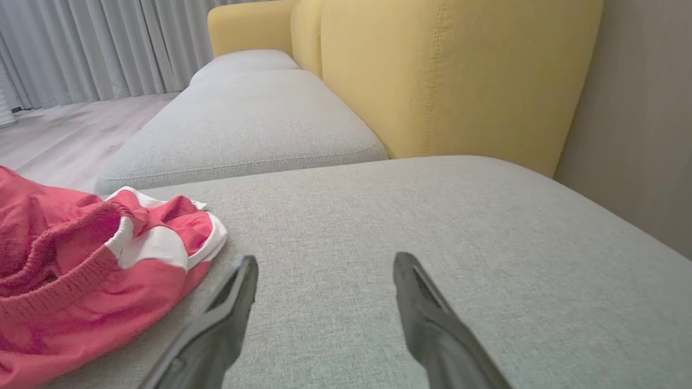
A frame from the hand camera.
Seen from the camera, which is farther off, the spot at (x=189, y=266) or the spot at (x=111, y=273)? spot at (x=189, y=266)
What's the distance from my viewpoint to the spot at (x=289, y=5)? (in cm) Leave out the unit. 259.0
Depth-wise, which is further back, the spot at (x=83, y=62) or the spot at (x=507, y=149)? spot at (x=83, y=62)
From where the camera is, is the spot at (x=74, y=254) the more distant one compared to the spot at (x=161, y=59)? No.
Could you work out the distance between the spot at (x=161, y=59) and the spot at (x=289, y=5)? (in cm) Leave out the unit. 147.1
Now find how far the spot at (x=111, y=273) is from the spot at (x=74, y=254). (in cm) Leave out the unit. 3.7
